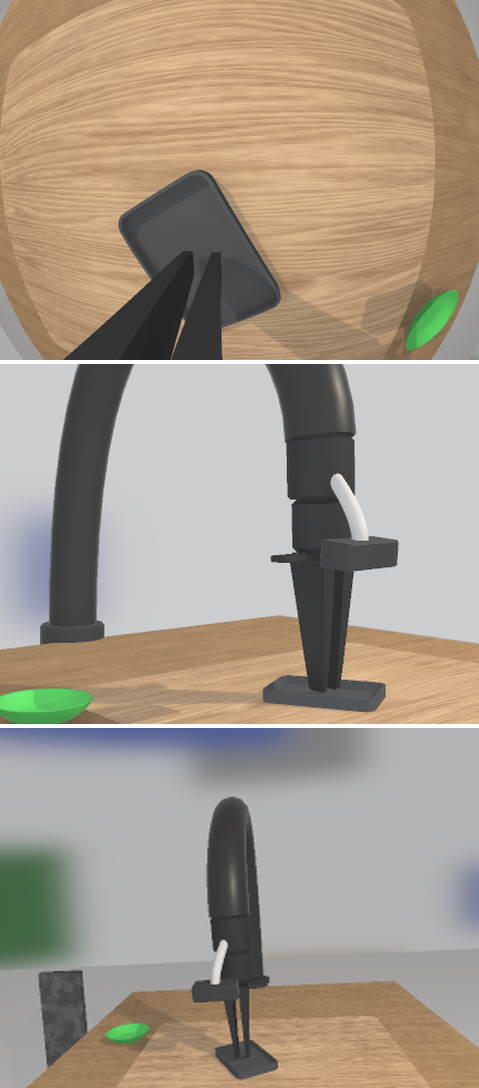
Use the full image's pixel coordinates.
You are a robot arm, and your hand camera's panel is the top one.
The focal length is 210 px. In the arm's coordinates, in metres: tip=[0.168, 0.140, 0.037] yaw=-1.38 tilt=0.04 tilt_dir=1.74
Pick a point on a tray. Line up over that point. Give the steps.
Tray: pixel (200, 233)
Spot straight below the gripper: (204, 258)
Error right in the image ≈ -0.002 m
Error up in the image ≈ 0.018 m
Image right, in the arm's axes = (cos(yaw), sin(yaw)) = (cos(-1.38), sin(-1.38)) = (0.190, -0.982)
Image up, in the arm's axes = (-sin(yaw), cos(yaw)) = (0.982, 0.190)
Move = error right × image right + error up × image up = -0.002 × (0.190, -0.982) + 0.018 × (0.982, 0.190) = (0.017, 0.005) m
Target = tip + move = (0.168, 0.140) + (0.017, 0.005) = (0.185, 0.145) m
Length of the move = √(0.017² + 0.005²) = 0.018 m
Lined up already (within 0.02 m)? 0.018 < 0.02, so yes
